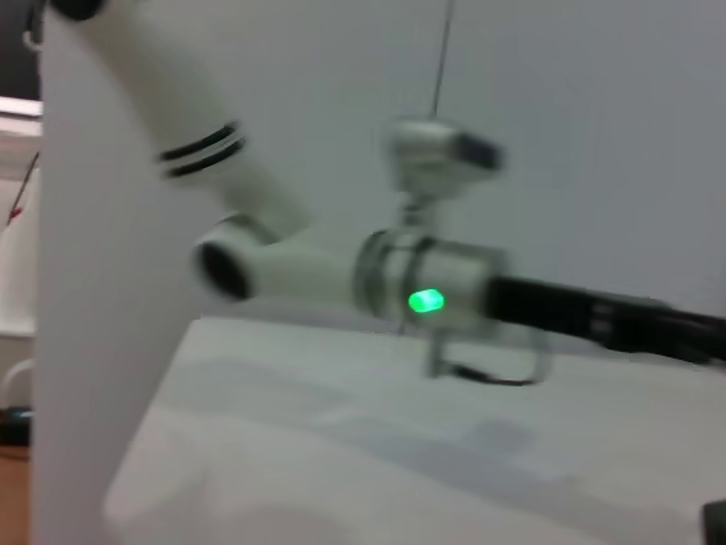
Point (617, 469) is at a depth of 61.4 centimetres.
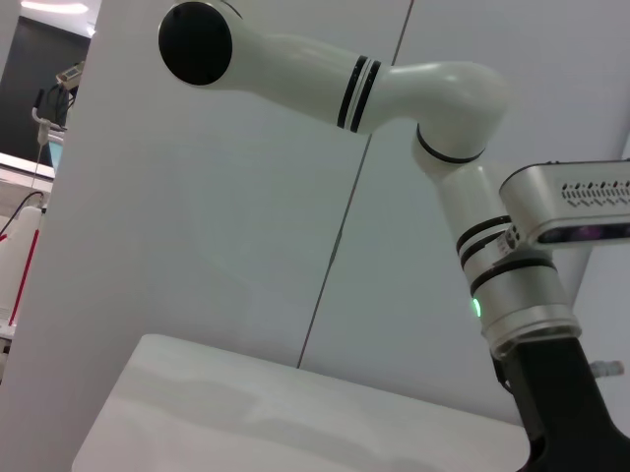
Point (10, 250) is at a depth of 188.8 centimetres.
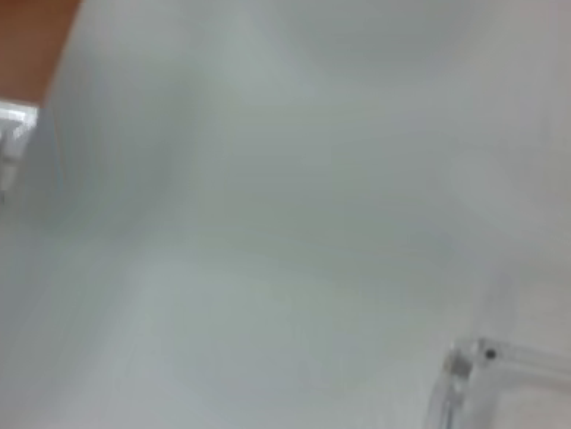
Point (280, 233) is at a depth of 26.5 centimetres.
